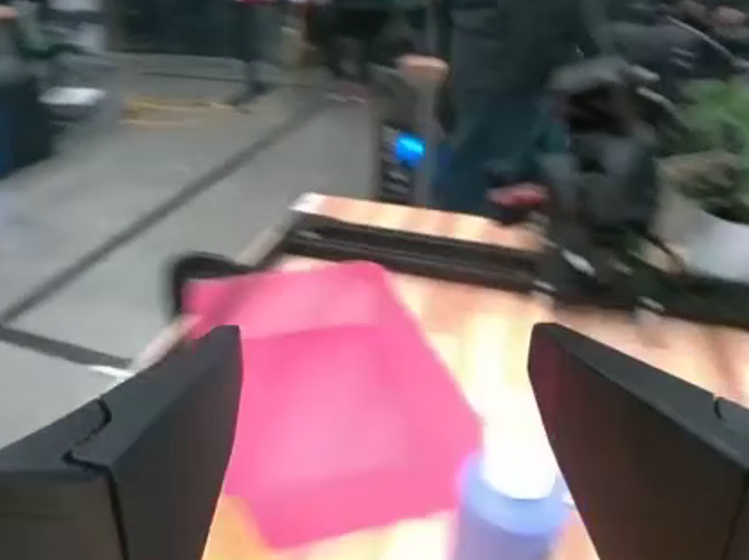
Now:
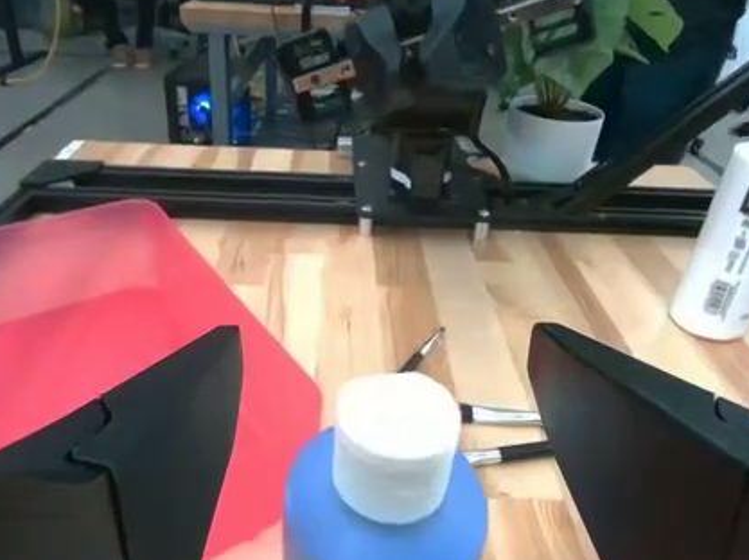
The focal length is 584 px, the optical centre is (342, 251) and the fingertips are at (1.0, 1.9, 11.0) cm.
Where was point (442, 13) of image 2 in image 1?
[614, 163]
